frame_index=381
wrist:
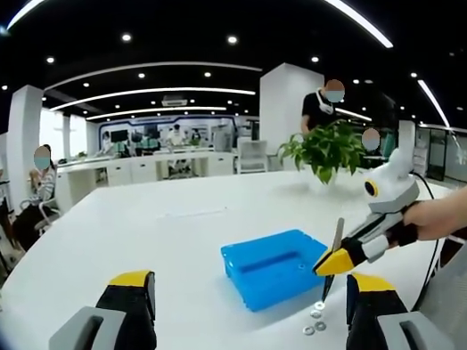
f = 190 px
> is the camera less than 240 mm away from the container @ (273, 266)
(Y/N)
N
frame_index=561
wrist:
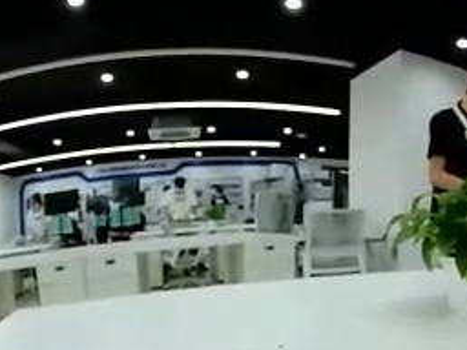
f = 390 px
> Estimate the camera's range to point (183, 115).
About 5890 mm
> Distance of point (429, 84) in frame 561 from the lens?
About 3336 mm
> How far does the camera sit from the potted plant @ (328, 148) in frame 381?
About 665 mm
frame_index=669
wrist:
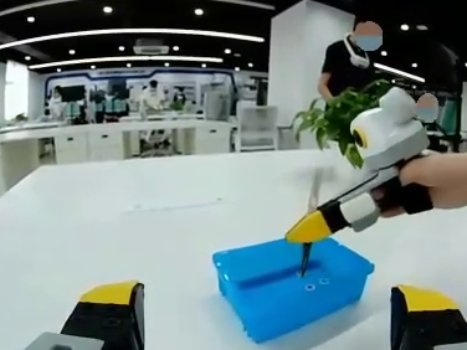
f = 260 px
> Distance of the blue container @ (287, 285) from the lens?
About 328 mm
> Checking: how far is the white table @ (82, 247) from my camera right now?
About 401 mm
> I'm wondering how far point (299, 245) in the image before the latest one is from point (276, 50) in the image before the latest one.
About 2140 mm
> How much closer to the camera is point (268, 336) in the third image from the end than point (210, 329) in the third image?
88 mm
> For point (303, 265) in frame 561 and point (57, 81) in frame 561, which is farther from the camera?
Point (57, 81) in frame 561
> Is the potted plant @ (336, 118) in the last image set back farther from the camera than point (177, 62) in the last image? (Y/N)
N
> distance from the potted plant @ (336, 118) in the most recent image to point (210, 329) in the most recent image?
About 682 mm
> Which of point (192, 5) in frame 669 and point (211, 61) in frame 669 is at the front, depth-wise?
Point (192, 5) in frame 669
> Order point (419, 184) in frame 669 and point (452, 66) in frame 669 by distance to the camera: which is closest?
Point (419, 184) in frame 669
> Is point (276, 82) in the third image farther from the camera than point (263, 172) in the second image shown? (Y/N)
N
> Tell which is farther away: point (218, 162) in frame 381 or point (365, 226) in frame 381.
Point (218, 162) in frame 381
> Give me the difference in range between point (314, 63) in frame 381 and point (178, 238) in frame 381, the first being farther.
About 2682 mm
